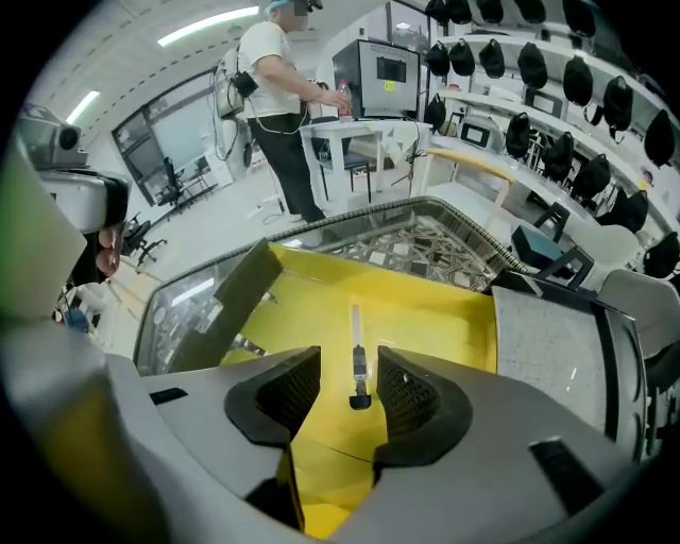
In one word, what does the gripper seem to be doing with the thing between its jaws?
Grasping
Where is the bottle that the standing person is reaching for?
On the white table
The box at column 425, row 320: less than 3 inches from camera? (yes/no)
No
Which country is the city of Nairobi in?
Kenya
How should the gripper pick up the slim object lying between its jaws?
Line the jaws up on either side of its narrow body and close them gently.
